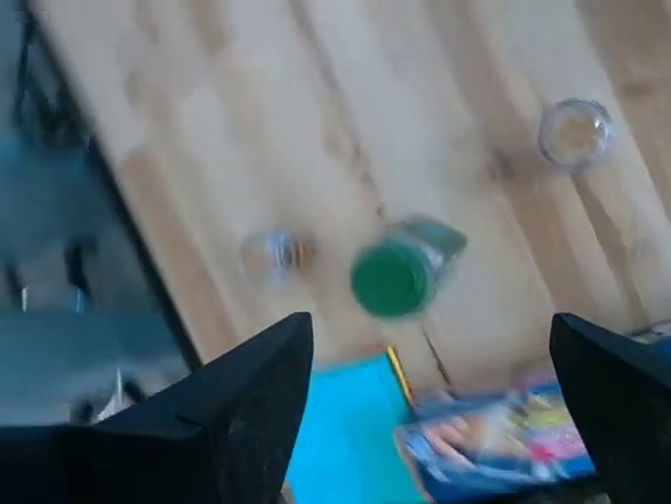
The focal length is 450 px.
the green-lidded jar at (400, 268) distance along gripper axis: 5.0 inches
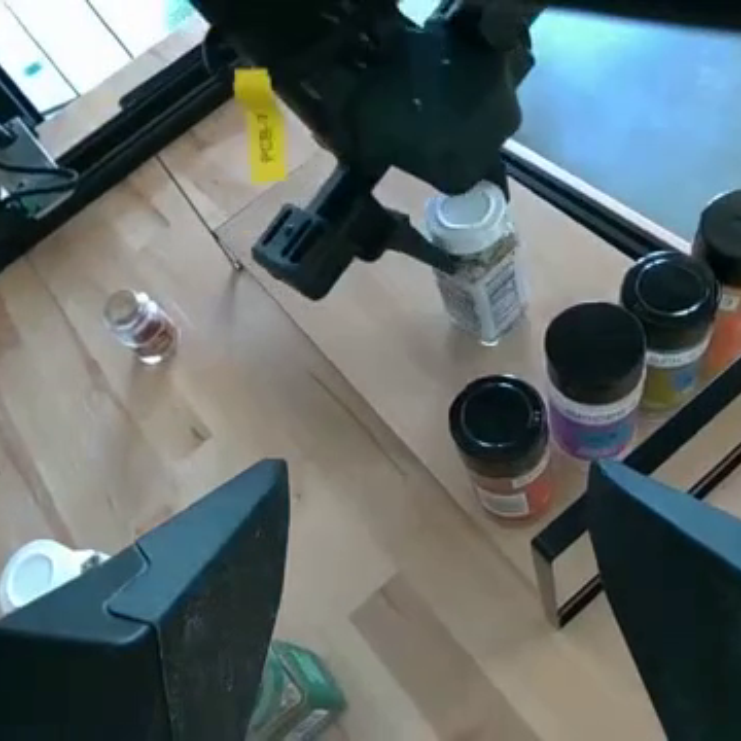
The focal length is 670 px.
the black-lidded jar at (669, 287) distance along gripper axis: 8.3 inches
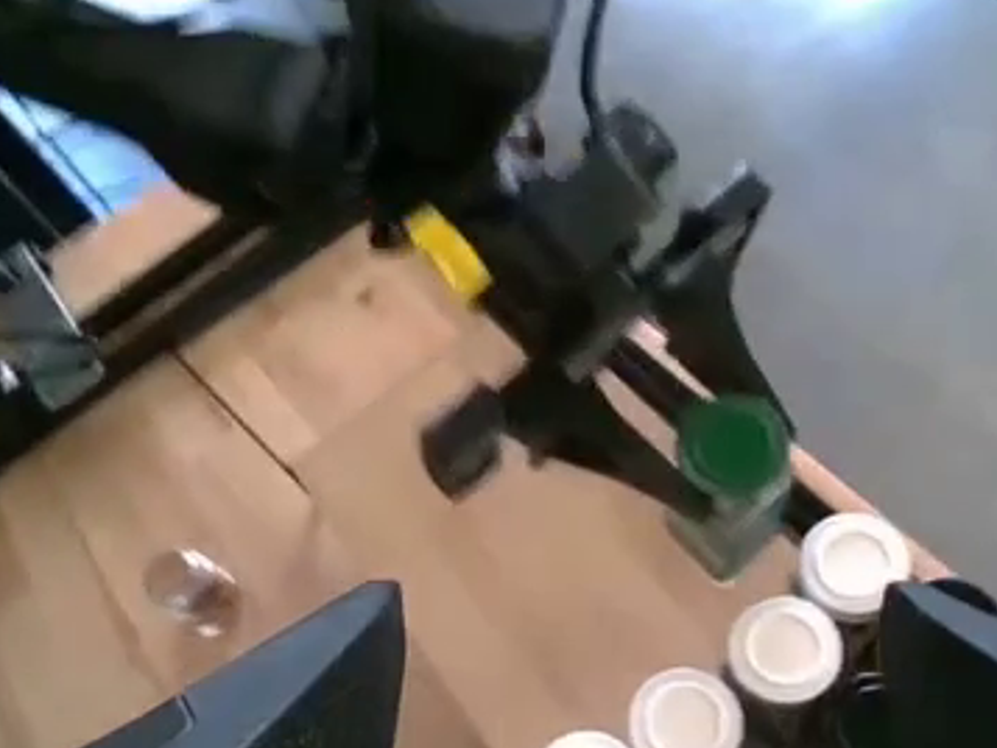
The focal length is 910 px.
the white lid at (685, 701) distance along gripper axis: 8.3 inches
